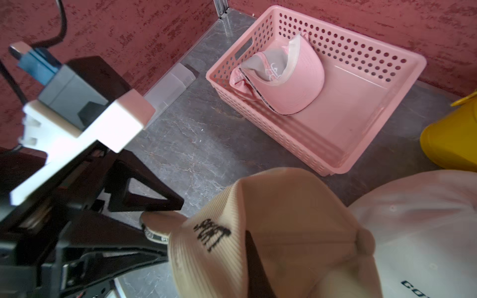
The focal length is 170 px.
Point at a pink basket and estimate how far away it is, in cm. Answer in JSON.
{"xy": [371, 70], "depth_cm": 35.8}
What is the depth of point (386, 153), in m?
0.326
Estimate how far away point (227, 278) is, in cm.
6.5
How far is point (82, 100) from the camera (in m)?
0.087
